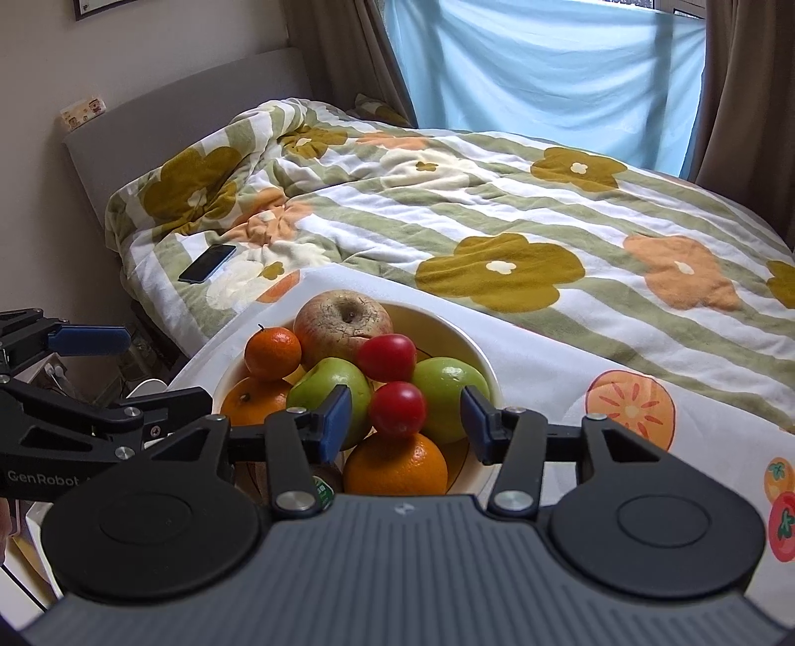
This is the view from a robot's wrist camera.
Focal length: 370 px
Calling sorted(objects, key=lambda o: o.y) on pixel coordinates with y pointing down, which is last, the phone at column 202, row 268 or the red fruit at column 396, row 411? -> The red fruit
To switch this shot from landscape to portrait, suppose you rotate it a quarter turn to the left, counterclockwise. Would the red fruit at column 396, row 411 then sit below or above the phone? -> Above
To push the phone off the farther of the photo's left and right edges, which side of it do I poke, left or right? -> Left
In top-left-origin pixel coordinates, is the y of the red fruit at column 396, row 411 minus the y of the phone positive or negative? -> Positive
